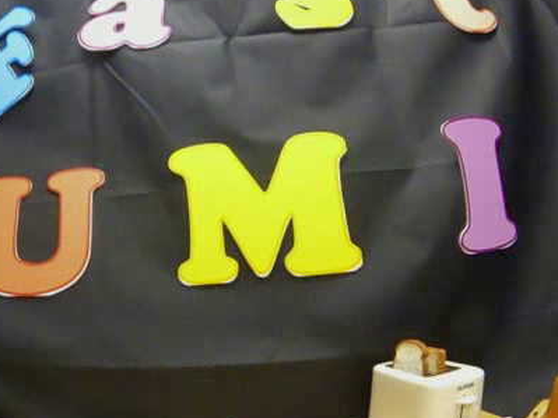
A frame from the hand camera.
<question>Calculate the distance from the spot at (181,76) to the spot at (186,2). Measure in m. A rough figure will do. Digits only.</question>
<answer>0.24</answer>
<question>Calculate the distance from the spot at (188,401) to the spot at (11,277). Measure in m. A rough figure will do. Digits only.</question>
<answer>0.43</answer>
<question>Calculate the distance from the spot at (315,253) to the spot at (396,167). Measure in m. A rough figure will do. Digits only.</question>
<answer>0.23</answer>
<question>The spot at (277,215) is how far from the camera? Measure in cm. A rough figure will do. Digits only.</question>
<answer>77</answer>
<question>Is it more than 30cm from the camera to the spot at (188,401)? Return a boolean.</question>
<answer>True</answer>
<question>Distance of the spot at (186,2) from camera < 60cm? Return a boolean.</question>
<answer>False</answer>
